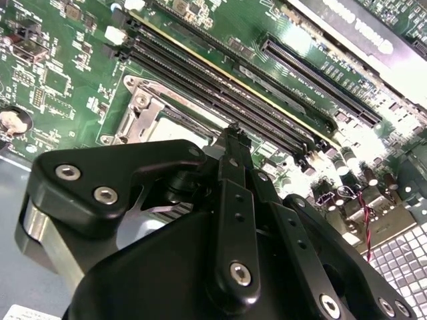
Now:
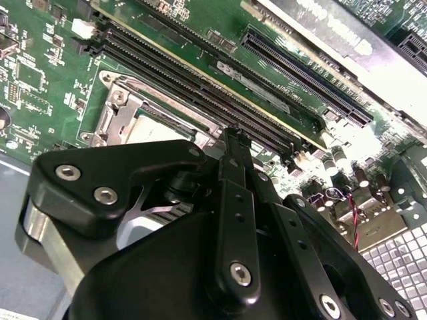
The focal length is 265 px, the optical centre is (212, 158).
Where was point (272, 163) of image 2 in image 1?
[285, 164]
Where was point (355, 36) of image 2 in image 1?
[379, 37]
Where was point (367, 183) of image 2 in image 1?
[376, 181]
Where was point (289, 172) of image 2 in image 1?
[303, 171]
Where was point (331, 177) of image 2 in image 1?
[341, 177]
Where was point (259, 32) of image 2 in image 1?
[277, 39]
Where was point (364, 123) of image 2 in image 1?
[374, 123]
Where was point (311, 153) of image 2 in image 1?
[324, 152]
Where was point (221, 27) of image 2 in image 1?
[241, 35]
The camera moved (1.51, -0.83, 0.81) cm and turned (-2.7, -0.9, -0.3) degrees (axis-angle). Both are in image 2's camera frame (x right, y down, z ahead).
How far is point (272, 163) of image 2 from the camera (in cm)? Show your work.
Match in image 1: (285, 164)
Lens distortion: small
Without the rotation = (285, 164) rotated by (2.7, 0.9, 0.3) degrees = (289, 152)
Disparity in x = 289 − 272 = 17 px
Pixels from centre = 289 − 212 = 77 px
Depth = (focal length × move right − pixels from centre × move ahead) ÷ disparity = (265 × 1.51 − 77 × 0.81) ÷ 17 = (400.15 − 62.37) ÷ 17 = 337.78 ÷ 17 = 19.9 cm
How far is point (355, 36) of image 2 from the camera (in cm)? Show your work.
Match in image 1: (379, 37)
Lens distortion: small
Without the rotation = (379, 37) rotated by (2.7, 0.9, 0.3) degrees = (390, 21)
Disparity in x = 390 − 355 = 35 px
Pixels from centre = 390 − 212 = 178 px
Depth = (focal length × move right − pixels from centre × move ahead) ÷ disparity = (265 × 1.51 − 178 × 0.81) ÷ 35 = (400.15 − 144.18) ÷ 35 = 255.97 ÷ 35 = 7.3 cm
